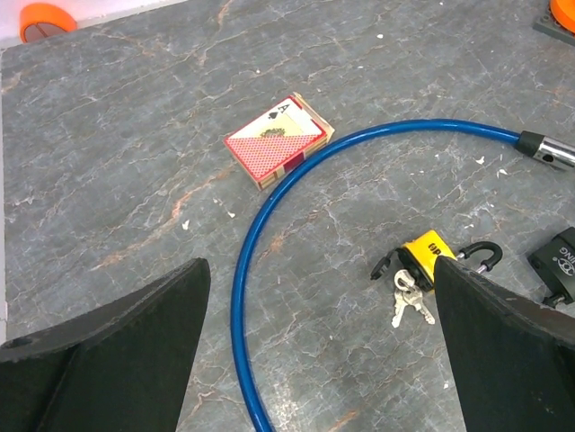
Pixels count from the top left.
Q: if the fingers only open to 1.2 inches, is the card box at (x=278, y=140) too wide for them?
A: yes
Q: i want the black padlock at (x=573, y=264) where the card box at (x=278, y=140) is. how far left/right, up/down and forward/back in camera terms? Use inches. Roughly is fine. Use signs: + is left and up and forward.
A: (+11, +5, +2)
